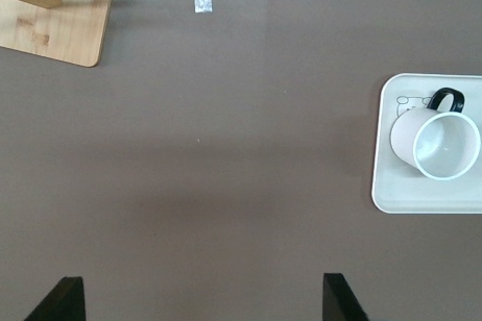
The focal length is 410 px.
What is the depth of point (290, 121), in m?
0.610
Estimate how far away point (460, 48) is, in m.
0.607
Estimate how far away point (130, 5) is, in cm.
56.7
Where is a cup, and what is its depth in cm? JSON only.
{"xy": [435, 142], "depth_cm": 63.0}
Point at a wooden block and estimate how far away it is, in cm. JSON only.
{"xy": [67, 33], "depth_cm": 56.2}
